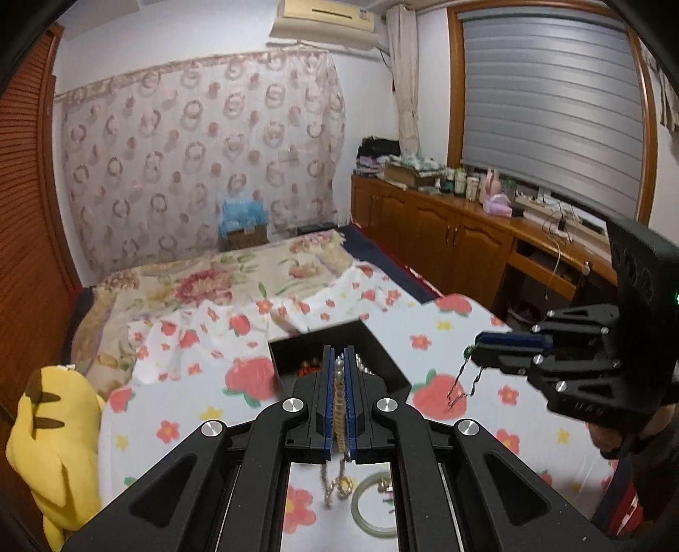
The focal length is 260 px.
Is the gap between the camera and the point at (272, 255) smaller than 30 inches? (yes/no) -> No.
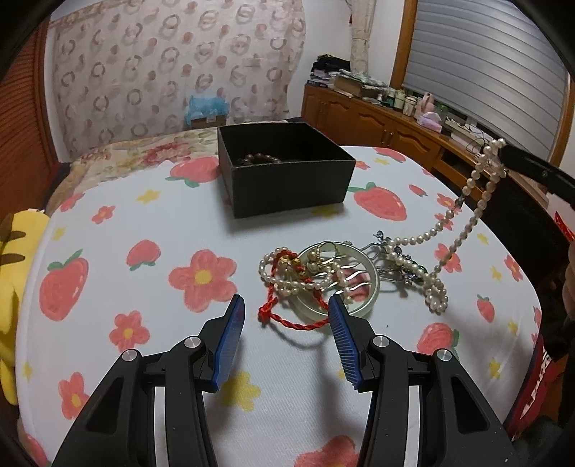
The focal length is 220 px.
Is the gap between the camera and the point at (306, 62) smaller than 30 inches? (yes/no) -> No.
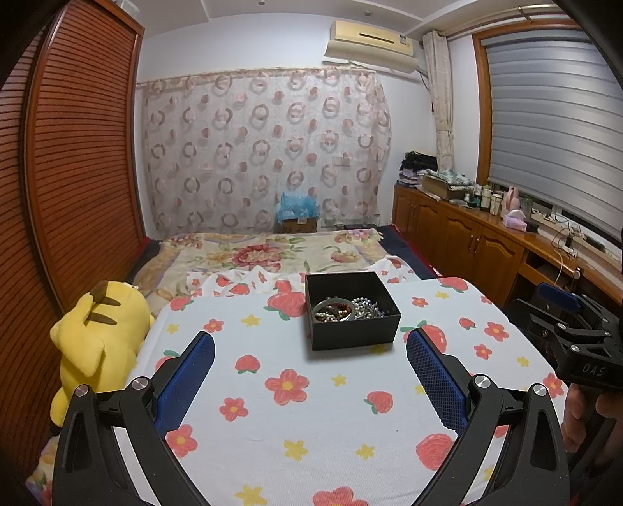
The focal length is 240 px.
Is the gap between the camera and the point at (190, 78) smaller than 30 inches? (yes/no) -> No.
